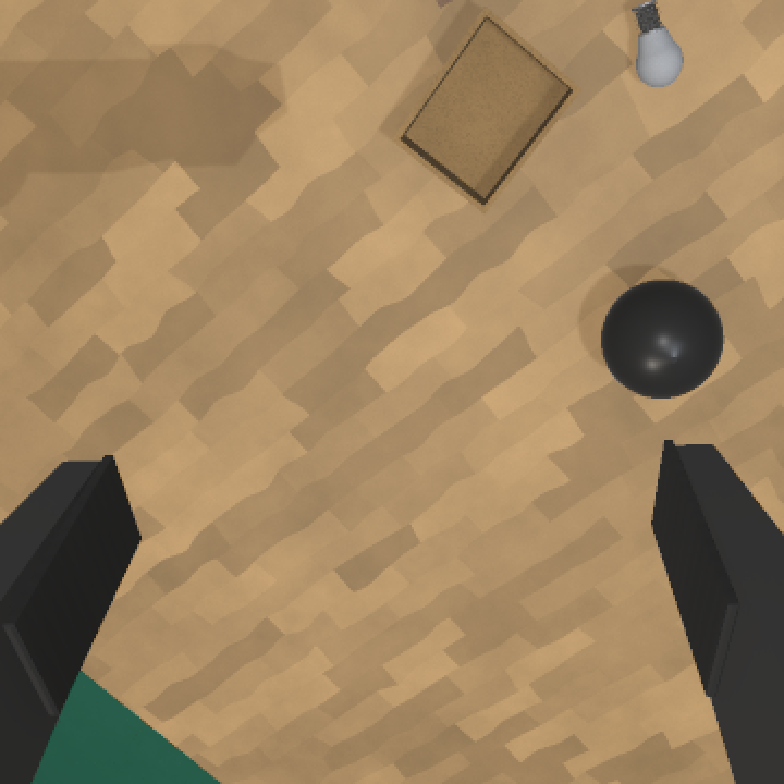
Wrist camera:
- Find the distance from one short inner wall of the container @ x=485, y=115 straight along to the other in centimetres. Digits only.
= 7
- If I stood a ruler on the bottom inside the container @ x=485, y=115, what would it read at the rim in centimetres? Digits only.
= 3
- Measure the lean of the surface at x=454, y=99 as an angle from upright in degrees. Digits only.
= 90
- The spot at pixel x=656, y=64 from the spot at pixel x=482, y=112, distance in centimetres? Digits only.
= 9
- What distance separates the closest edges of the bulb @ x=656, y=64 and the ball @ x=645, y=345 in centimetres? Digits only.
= 10
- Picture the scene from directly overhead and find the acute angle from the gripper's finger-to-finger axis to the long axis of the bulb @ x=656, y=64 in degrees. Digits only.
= 71
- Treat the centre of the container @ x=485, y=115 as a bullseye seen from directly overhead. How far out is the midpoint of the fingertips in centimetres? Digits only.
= 4
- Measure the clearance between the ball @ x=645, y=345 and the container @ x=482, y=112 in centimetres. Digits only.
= 9
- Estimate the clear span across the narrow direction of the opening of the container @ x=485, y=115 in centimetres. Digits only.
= 6
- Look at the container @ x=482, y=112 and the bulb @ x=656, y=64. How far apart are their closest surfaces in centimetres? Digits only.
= 3
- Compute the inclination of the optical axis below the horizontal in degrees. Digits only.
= 66
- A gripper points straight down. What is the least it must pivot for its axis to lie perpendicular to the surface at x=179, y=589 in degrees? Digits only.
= 0
